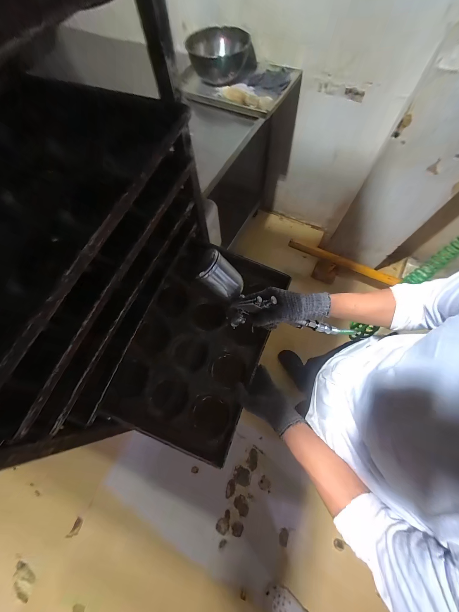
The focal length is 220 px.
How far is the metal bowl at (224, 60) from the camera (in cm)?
107.2
